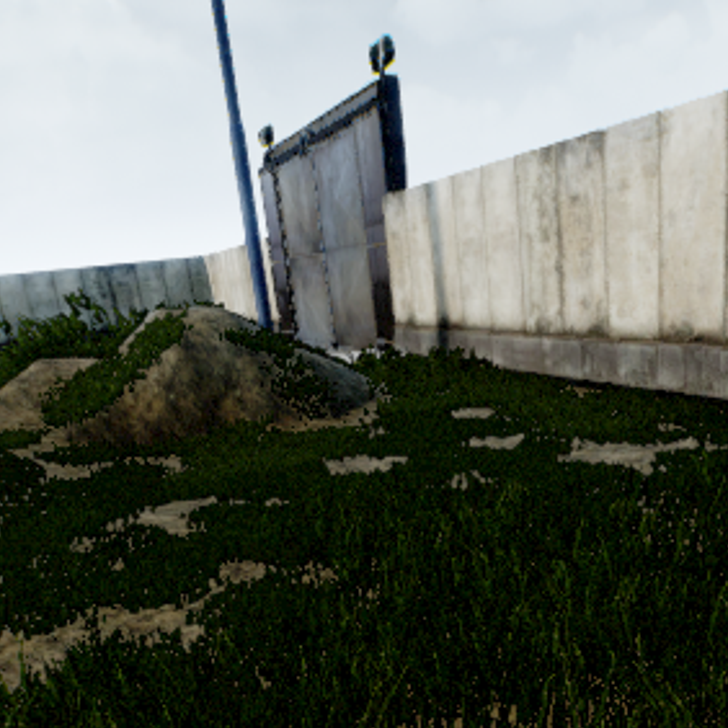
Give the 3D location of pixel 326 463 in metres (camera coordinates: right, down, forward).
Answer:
(-0.46, 1.28, 10.39)

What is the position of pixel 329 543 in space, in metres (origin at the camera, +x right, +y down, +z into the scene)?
(-0.28, 1.44, 6.48)

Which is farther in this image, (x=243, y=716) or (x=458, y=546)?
(x=458, y=546)

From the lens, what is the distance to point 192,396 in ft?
42.5

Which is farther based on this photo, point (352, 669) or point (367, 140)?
point (367, 140)

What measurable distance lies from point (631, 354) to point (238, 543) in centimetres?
777

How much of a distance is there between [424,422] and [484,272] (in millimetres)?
5535

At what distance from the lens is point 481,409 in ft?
42.6

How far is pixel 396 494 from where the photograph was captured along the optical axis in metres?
7.85

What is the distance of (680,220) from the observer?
11417 millimetres

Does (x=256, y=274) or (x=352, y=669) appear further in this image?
(x=256, y=274)

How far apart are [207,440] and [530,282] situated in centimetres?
650

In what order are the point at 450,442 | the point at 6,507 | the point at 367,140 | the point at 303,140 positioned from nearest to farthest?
the point at 6,507 → the point at 450,442 → the point at 367,140 → the point at 303,140

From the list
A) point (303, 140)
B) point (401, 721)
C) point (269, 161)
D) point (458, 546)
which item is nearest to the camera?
point (401, 721)

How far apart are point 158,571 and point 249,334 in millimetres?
7648

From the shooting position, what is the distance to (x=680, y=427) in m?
10.2

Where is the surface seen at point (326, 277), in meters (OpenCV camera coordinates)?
(-1.08, -2.40, 26.10)

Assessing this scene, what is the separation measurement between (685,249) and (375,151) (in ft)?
35.9

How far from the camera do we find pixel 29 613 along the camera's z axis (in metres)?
5.91

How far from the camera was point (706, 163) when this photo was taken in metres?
10.9

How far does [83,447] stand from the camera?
442 inches

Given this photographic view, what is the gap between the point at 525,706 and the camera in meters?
3.74

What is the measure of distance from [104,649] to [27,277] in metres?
37.7
